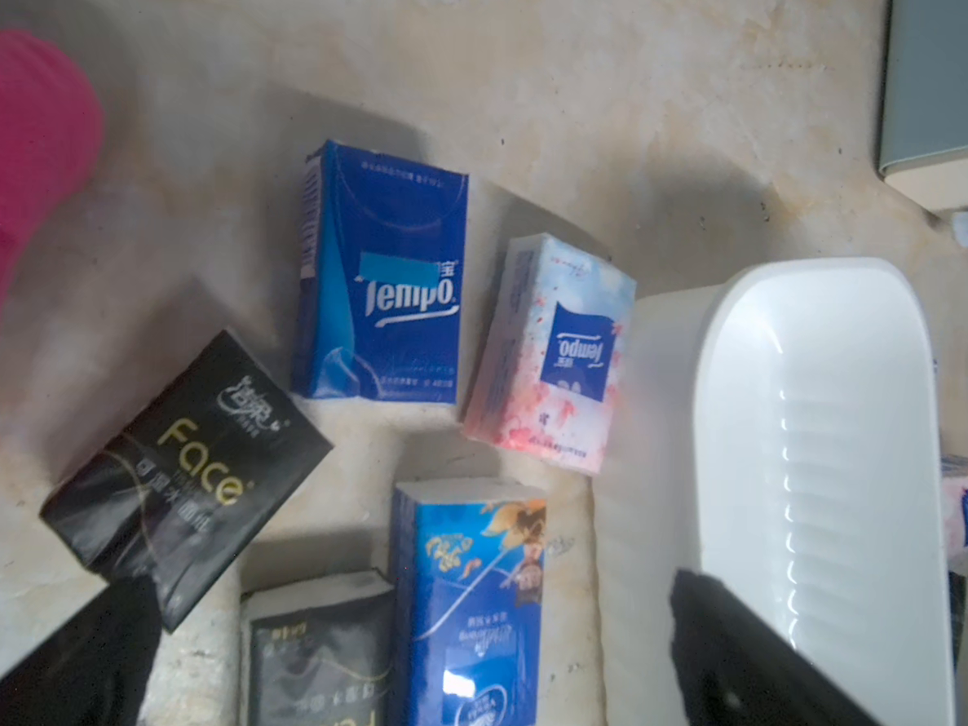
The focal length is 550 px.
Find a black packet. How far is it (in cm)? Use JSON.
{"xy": [319, 692], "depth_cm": 16.0}
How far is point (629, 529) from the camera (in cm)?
21.1
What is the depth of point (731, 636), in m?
0.080
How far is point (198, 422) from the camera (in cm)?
14.9
